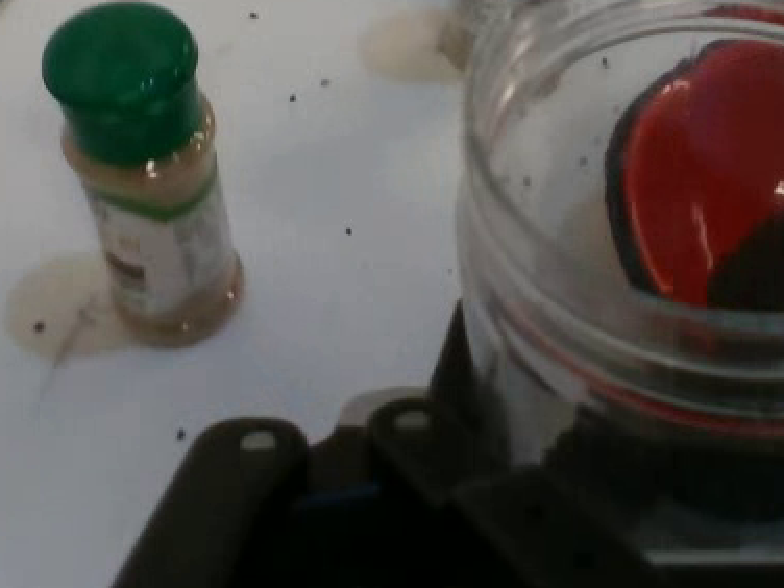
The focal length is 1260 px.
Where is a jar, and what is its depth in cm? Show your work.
Position in the image: (117, 63)
Endpoints: (86, 189), (215, 155)
Size in pixels = √((215 - 86)² + (189 - 155)²) = 133 px
Real size ≈ 3.2 cm
Depth = focal length · real size / size in pixels = 1260 · 3.2 / 133 = 30.3 cm
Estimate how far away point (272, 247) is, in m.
0.386
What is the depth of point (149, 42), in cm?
29.9
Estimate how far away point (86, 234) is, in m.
0.389
